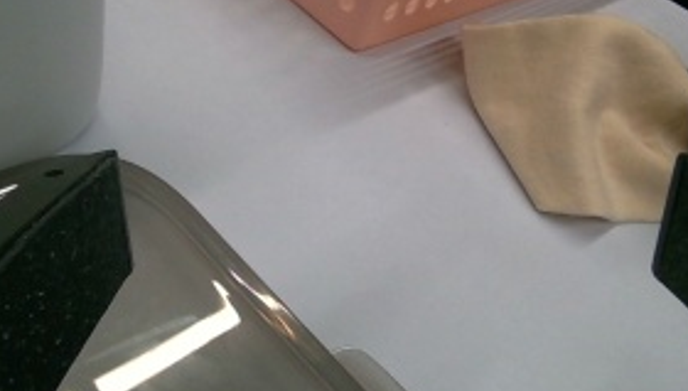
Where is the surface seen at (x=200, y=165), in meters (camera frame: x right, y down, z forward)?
(-0.048, -0.010, 0.178)

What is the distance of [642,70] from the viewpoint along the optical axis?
0.224 metres

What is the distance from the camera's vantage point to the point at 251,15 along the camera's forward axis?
0.789 feet

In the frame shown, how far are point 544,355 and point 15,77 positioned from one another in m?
0.170

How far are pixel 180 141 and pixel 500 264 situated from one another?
0.387ft

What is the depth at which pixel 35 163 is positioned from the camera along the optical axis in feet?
0.510

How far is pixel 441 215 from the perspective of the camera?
0.636 feet

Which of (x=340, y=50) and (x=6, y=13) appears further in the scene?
(x=340, y=50)

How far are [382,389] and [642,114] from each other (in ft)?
0.553

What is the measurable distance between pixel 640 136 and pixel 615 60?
1.36 inches

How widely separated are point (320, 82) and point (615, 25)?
12.7cm

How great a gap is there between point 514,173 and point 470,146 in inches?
0.82

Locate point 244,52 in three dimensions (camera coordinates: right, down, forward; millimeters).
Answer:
(-42, -60, 222)

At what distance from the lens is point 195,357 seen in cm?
13.5

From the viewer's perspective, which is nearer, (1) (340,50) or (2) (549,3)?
(1) (340,50)

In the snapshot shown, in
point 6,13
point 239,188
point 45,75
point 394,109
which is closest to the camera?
point 6,13

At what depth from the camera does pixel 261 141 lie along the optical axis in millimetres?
193

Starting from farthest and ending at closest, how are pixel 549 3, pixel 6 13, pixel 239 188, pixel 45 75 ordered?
pixel 549 3 → pixel 239 188 → pixel 45 75 → pixel 6 13

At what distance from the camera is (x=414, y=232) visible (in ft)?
0.608

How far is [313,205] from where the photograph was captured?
181 millimetres

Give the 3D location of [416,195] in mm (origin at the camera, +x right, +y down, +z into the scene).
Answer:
(27, 0, 197)

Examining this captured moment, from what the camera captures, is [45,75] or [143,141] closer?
[45,75]

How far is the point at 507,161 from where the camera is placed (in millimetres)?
223
